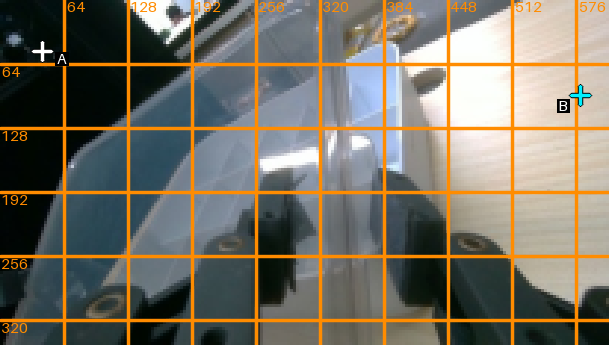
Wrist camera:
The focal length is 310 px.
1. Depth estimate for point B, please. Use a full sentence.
Point B has a depth from the camera of 230 mm.
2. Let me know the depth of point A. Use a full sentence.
From where the picture was taken, point A is about 1415 mm away.
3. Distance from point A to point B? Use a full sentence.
The 3D distance between point B and point A comes to 1899 mm.
